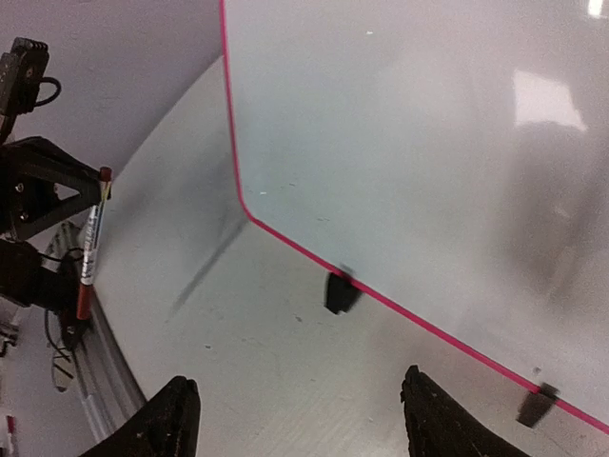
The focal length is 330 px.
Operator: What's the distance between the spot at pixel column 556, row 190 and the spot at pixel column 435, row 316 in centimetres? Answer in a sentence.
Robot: Taking depth into account, the spot at pixel column 556, row 190 and the spot at pixel column 435, row 316 are 10.7 centimeters apart.
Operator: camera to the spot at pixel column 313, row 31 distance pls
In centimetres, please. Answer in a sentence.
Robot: The spot at pixel column 313, row 31 appears at a camera distance of 16.0 centimeters.
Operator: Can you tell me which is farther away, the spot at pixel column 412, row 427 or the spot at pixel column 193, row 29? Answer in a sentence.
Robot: For the spot at pixel column 412, row 427 versus the spot at pixel column 193, row 29, the deeper object is the spot at pixel column 193, row 29.
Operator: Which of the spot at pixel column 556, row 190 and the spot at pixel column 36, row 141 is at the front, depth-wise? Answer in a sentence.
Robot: For the spot at pixel column 556, row 190 versus the spot at pixel column 36, row 141, closer to the camera is the spot at pixel column 556, row 190.
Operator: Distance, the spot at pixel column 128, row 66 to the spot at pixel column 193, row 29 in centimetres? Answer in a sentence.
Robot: The straight-line distance between the spot at pixel column 128, row 66 and the spot at pixel column 193, row 29 is 15.9 centimeters.
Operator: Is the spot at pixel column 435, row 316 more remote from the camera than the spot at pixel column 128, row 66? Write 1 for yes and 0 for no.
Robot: 0
